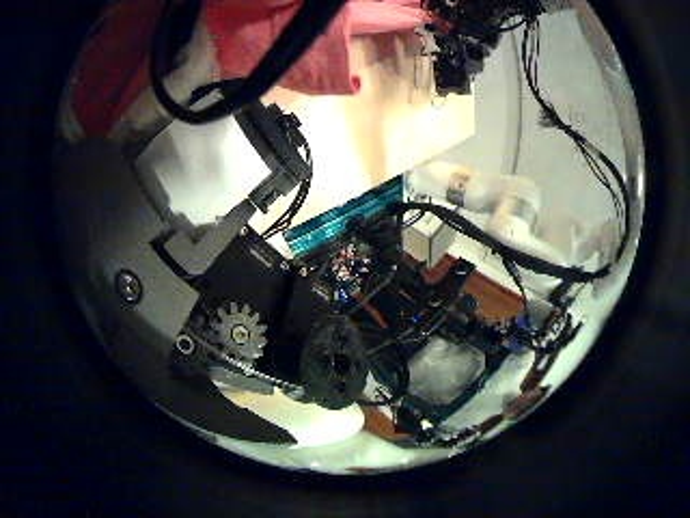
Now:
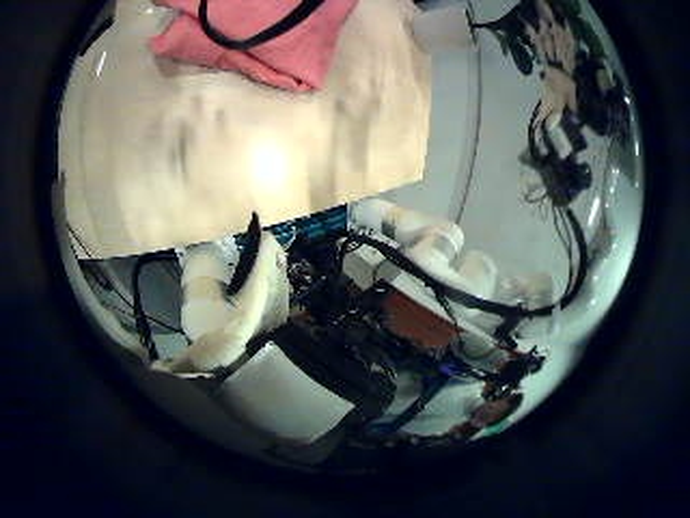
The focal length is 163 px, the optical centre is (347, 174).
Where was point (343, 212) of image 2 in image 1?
[399, 183]
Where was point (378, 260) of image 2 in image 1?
[435, 226]
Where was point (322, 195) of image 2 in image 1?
[375, 166]
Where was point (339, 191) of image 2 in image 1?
[393, 157]
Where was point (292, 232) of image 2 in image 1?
[347, 214]
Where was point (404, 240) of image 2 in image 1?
[475, 208]
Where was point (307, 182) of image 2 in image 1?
[355, 153]
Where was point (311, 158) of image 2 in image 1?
[354, 123]
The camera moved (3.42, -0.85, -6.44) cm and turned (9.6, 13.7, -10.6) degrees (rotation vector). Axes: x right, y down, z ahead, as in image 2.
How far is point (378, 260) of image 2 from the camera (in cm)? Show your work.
Same point in image 1: (435, 226)
Lens distortion: too large to triangulate
Depth ≈ 112.3 cm
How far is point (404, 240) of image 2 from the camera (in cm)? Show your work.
Same point in image 1: (475, 208)
Lens distortion: too large to triangulate
Depth ≈ 38.3 cm
